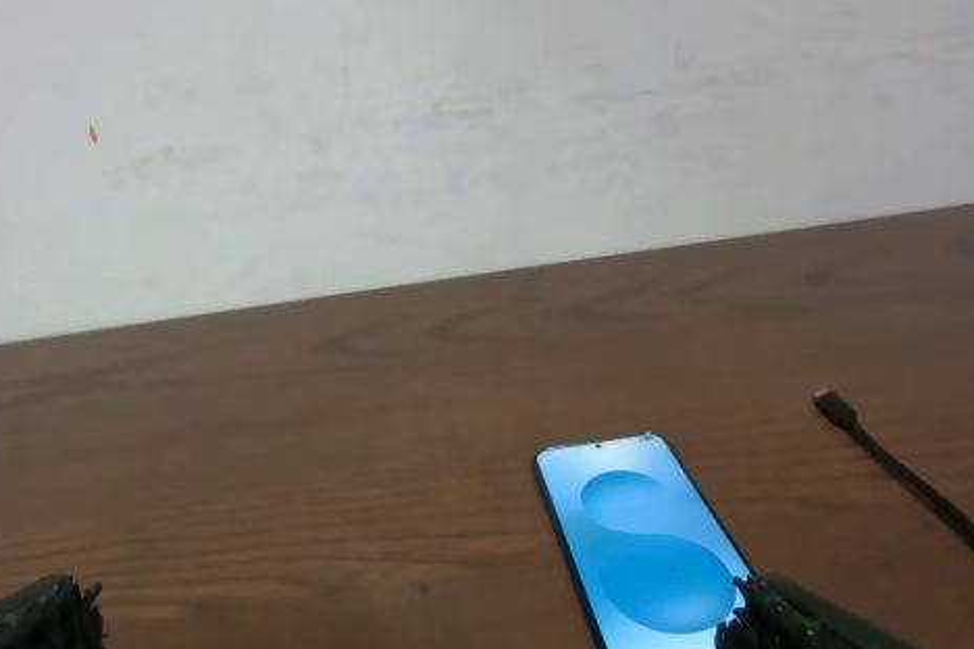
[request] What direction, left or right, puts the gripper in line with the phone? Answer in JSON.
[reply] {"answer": "right"}
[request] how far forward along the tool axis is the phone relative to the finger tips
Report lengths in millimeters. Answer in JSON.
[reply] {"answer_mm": 172}
